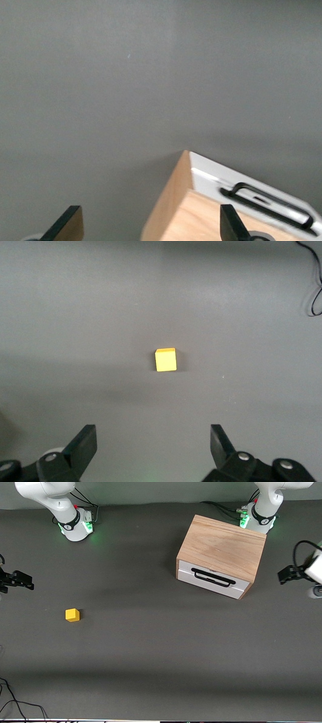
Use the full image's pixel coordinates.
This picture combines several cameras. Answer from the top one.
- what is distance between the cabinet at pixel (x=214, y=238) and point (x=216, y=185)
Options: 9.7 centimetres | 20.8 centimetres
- 9.7 centimetres
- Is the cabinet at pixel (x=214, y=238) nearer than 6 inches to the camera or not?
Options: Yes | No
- No
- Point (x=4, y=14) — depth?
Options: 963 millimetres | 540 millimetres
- 540 millimetres
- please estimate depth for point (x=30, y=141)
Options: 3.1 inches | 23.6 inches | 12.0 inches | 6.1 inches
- 23.6 inches
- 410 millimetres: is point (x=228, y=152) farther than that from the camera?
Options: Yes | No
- Yes
